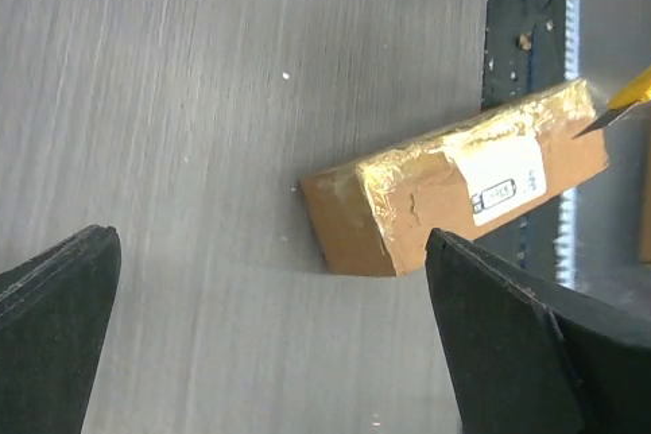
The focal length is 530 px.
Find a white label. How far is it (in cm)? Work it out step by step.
Position in the image: (503, 170)
Edges: (491, 141), (515, 208)
Span in pixels = sqrt((515 - 491)**2 + (208 - 141)**2) = 71 px
True span ~ 4.9 cm
Distance from the camera = focal length * true span / span in pixels = 530 * 4.9 / 71 = 36.6 cm
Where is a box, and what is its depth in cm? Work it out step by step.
Position in the image: (464, 179)
Edges: (441, 131), (478, 235)
Span in pixels = sqrt((478 - 441)**2 + (235 - 131)**2) = 110 px
True span ~ 7.1 cm
Distance from the camera = focal length * true span / span in pixels = 530 * 7.1 / 110 = 34.2 cm
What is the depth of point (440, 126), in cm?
43.8
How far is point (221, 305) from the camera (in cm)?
33.5
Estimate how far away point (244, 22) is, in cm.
36.6
